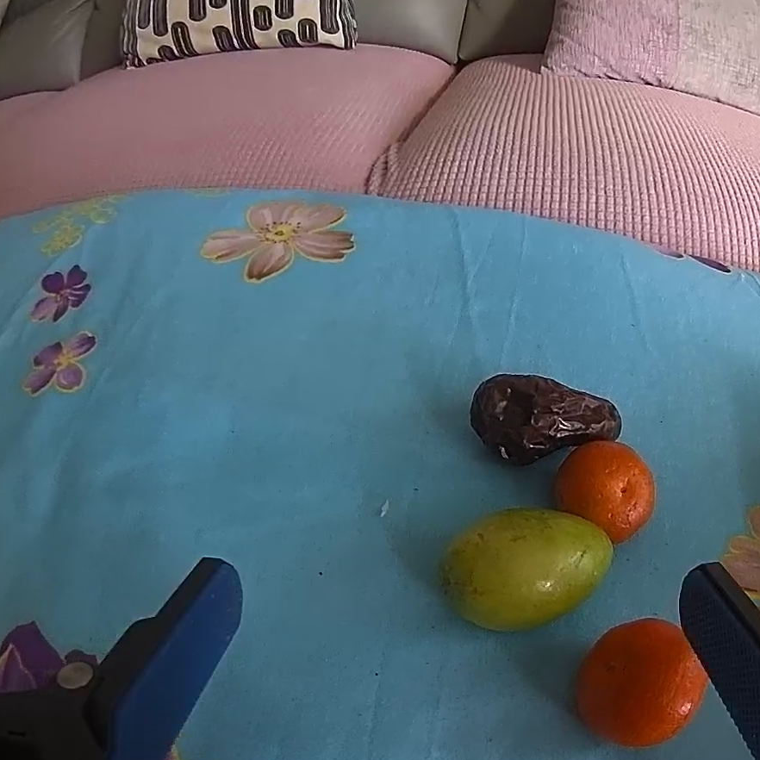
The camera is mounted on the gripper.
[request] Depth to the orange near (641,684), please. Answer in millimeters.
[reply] It's about 122 mm away.
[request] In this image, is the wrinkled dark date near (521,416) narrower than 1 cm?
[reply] no
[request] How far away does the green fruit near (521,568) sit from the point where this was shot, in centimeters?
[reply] About 14.4 cm.
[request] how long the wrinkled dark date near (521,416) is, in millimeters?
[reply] Roughly 57 mm.
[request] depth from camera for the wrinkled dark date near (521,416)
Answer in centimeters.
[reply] Estimated at 18.0 cm.
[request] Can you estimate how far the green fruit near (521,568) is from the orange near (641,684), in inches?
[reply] Approximately 1.9 in.
